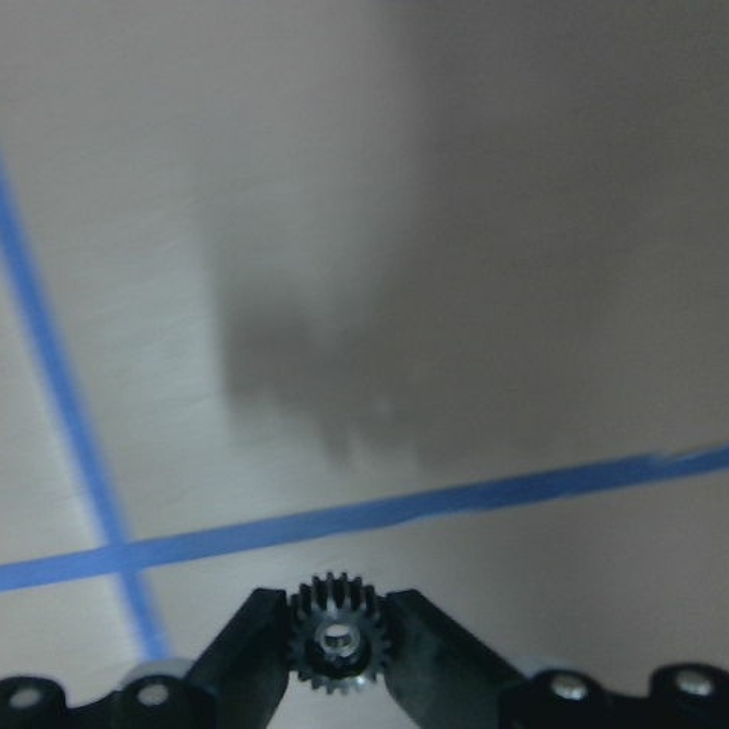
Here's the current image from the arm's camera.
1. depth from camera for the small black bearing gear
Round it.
The depth is 6 inches.
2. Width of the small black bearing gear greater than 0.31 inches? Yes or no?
yes
